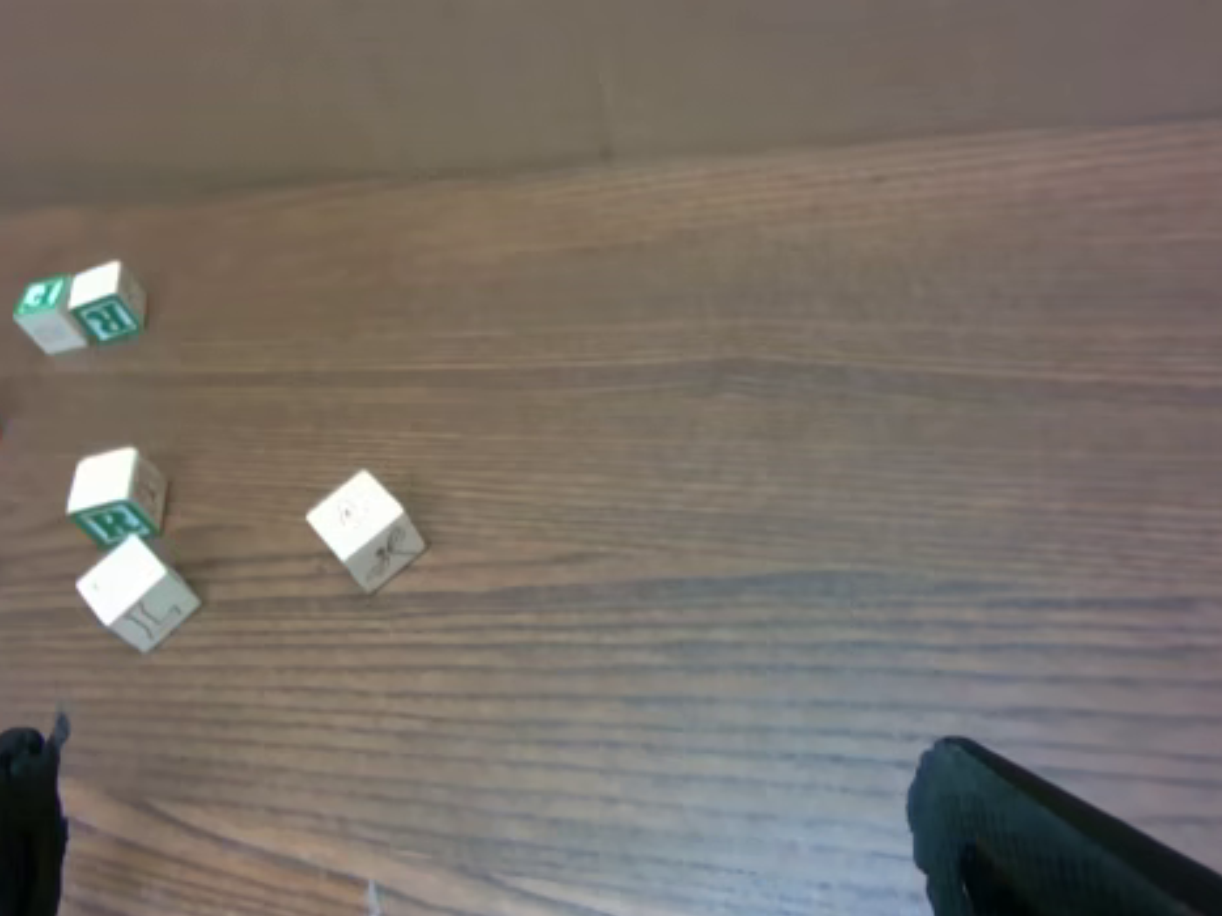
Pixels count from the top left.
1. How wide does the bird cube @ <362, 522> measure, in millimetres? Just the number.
40
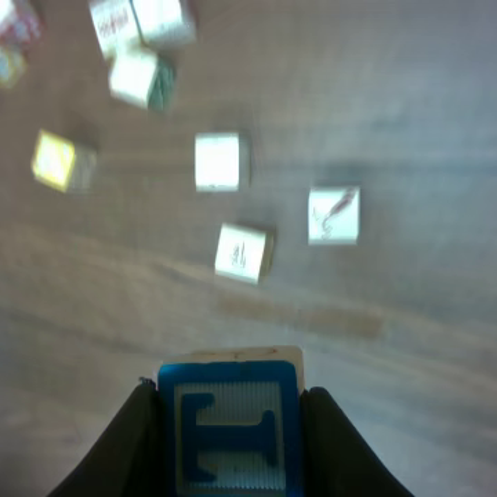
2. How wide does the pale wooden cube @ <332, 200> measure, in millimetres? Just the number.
29
